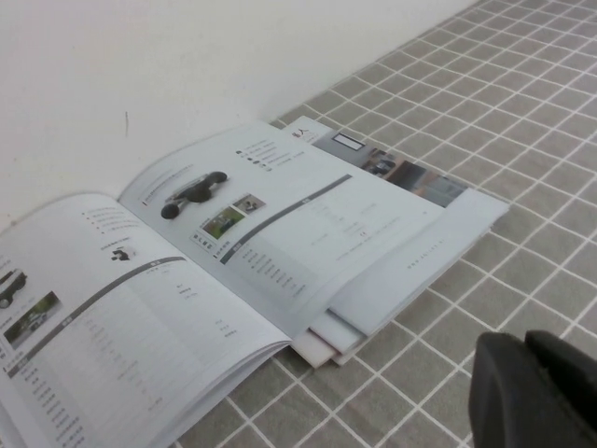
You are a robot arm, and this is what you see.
How much farther away does the spot at pixel (461, 40) sit than the spot at pixel (31, 122)? Tell me briefly.

Around 32.9 cm, I think.

How much distance lies between the spot at pixel (31, 122) and the spot at pixel (107, 337), point to point? Tell me briefly.

Estimated: 21.8 cm.

What's the length of the vector from the spot at pixel (546, 145) to the spot at pixel (461, 40)? Tell me briefly.

Looks like 29.1 cm.

